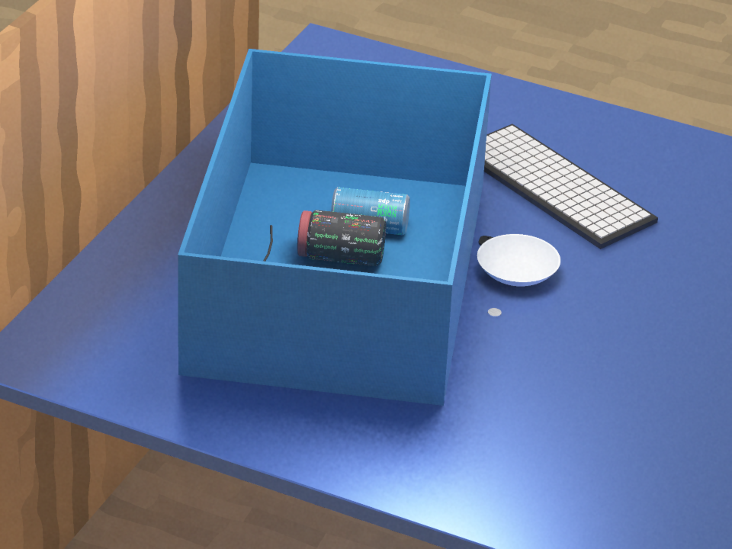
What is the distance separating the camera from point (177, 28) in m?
4.431

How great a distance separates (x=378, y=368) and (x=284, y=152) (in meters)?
0.638

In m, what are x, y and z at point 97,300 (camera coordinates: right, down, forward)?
(-0.417, 0.041, 3.957)

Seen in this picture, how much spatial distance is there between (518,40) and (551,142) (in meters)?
1.811

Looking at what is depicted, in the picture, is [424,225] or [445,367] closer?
[445,367]

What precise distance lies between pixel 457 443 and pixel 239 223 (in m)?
0.643

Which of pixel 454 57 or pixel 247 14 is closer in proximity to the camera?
pixel 247 14

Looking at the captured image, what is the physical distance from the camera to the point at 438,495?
11.842 ft

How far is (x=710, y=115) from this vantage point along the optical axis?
232.88 inches

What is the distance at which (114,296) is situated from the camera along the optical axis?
396.7 cm

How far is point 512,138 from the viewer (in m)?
4.360

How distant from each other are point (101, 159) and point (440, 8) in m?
2.127

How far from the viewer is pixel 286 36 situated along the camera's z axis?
20.121 feet

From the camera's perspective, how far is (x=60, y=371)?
12.491 ft

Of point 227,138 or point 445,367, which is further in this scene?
point 227,138

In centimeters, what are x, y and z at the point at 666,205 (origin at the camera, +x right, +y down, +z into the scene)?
(50.0, -11.5, 424.0)

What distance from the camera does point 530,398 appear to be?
149.59 inches
